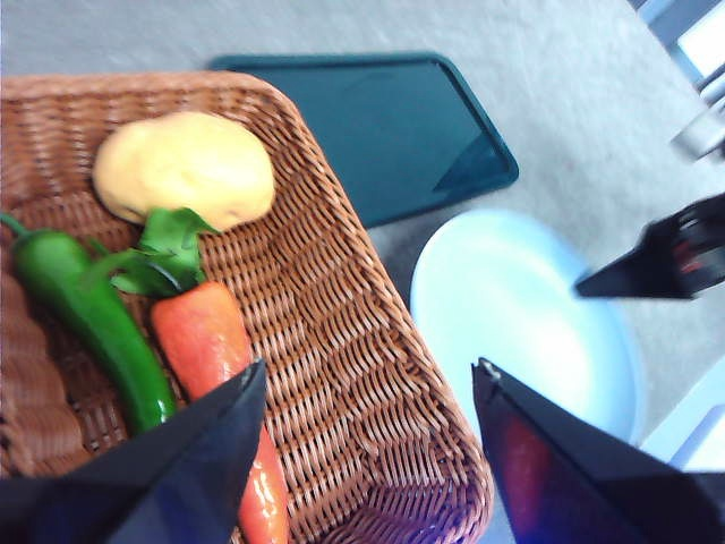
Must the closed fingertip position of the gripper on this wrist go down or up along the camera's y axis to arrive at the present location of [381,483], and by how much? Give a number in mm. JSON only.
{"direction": "down", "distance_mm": 91}

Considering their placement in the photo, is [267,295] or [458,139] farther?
[458,139]

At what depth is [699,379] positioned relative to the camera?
495 mm

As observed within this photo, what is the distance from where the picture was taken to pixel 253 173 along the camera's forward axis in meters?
0.283

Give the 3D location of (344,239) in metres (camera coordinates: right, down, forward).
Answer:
(-0.016, -0.020, 0.306)

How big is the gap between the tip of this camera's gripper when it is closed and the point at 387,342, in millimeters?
162

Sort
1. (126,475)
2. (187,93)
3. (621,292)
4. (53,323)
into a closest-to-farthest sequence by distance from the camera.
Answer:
1. (126,475)
2. (53,323)
3. (187,93)
4. (621,292)

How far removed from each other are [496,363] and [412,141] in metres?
0.205

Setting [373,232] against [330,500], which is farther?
[373,232]

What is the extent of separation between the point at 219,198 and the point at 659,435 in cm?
40.1

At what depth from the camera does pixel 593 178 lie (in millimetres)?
570

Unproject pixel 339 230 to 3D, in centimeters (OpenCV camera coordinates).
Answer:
(-1.9, -2.5, 30.7)

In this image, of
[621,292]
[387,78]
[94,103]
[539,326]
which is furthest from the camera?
[387,78]

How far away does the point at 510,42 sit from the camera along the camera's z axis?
2.051 ft

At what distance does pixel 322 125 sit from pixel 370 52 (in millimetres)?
125

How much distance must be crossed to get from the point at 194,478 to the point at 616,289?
0.343 metres

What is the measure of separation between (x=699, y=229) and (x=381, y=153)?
23.4 cm

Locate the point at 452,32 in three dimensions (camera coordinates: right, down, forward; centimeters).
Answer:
(9.1, -26.8, 57.5)

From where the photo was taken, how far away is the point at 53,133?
271 mm

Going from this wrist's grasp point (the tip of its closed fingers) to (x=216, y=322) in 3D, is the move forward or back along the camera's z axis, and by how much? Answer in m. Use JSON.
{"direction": "forward", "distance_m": 0.122}

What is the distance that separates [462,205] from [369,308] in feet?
0.623

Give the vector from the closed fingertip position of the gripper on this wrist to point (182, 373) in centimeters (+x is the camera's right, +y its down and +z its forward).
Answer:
(-9.0, 2.2, 11.6)

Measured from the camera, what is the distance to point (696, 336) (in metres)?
0.525

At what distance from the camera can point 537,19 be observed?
2.257 ft

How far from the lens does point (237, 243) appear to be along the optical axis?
0.321m

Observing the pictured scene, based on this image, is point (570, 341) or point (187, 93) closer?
point (187, 93)

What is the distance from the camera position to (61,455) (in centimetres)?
20.2
